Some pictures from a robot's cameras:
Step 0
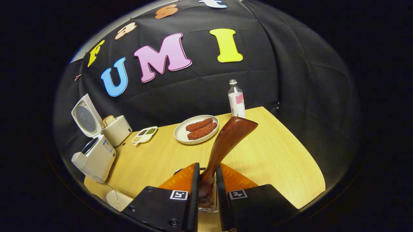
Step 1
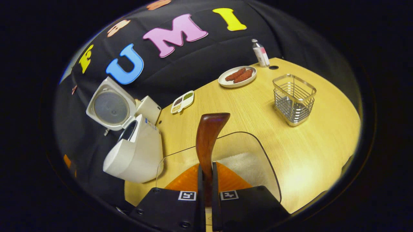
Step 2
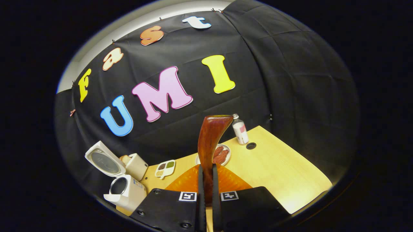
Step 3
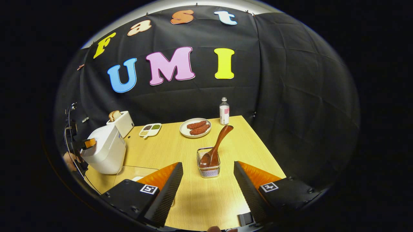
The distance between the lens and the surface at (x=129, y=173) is 0.322 m.
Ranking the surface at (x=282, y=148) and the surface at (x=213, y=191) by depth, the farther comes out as the surface at (x=282, y=148).
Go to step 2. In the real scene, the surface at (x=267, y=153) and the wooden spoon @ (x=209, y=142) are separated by 0.425 m, point to point.
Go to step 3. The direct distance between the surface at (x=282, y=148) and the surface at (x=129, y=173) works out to 1.120 m.
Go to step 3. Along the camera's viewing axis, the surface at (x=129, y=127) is 0.679 m out.
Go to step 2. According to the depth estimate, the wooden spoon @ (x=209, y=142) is 0.108 m from the camera.
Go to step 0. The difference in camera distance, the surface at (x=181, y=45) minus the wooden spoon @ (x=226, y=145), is 0.370 m.
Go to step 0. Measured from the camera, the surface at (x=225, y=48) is 0.490 m away.
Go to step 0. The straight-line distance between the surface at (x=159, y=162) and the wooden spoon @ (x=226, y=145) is 0.320 m.
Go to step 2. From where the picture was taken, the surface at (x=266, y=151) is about 0.407 m away.
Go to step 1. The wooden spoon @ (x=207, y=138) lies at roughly 0.099 m from the camera.
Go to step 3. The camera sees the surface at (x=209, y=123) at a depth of 0.677 m.
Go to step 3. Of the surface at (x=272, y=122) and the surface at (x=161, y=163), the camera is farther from the surface at (x=272, y=122).
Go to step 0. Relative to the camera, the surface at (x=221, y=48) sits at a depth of 0.492 m.
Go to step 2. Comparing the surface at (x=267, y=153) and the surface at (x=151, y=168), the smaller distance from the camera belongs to the surface at (x=267, y=153).
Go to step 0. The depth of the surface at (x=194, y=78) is 0.580 m.
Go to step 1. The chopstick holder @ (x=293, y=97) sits 0.144 m from the camera.
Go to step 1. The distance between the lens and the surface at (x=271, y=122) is 0.246 m.
